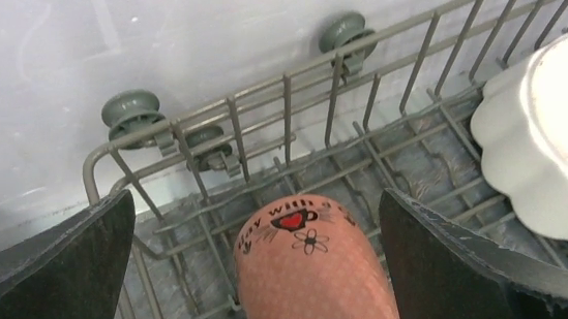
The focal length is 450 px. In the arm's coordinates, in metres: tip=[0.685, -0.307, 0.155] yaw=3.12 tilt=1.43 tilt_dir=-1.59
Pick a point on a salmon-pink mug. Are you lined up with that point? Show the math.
Salmon-pink mug: at (318, 301)
Going straight down, the gripper lands at: (265, 252)
Gap right in the picture ≈ 0.020 m
Gap up in the picture ≈ -0.026 m
Picture right, in the arm's axes = (cos(yaw), sin(yaw)) = (cos(3.12), sin(3.12)) = (-1.000, 0.022)
Picture up, in the arm's axes = (-sin(yaw), cos(yaw)) = (-0.022, -1.000)
Move = gap right × picture right + gap up × picture up = 0.020 × (-1.000, 0.022) + (-0.026) × (-0.022, -1.000) = (-0.019, 0.026) m
New position = tip + move = (0.685, -0.307) + (-0.019, 0.026) = (0.666, -0.281) m
Distance to move = √((-0.019)² + 0.026²) = 0.032 m
Lined up (within 0.02 m)? 0.032 ≥ 0.02, so no
